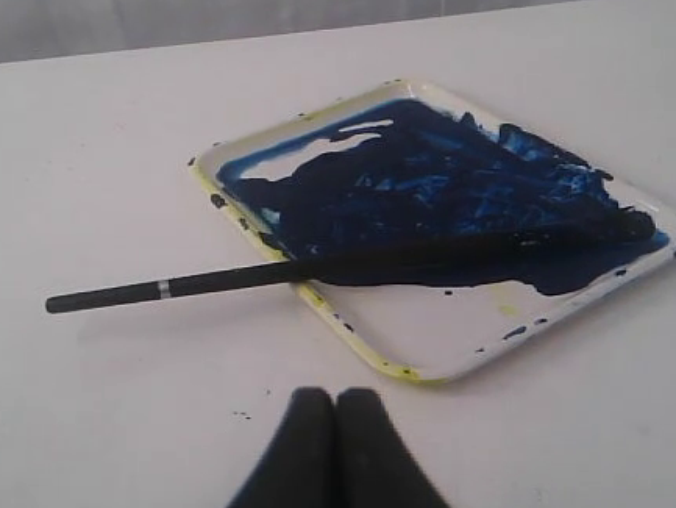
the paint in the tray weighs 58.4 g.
(1) How far does pixel (617, 407) lie from the point of view of this shot (mm)? Format: JSON
Solution: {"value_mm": 317}
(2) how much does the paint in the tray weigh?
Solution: 58.4 g
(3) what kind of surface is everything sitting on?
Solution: it's all on a plain white tabletop.
(4) Which one's nearer, the tray at (453, 336) or pixel (492, 177)? Format: JSON
Solution: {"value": "tray at (453, 336)"}
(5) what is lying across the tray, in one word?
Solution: paintbrush
(6) I need to know which of pixel (466, 205) and pixel (149, 472) is farther from the camera. Format: JSON
Solution: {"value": "pixel (466, 205)"}
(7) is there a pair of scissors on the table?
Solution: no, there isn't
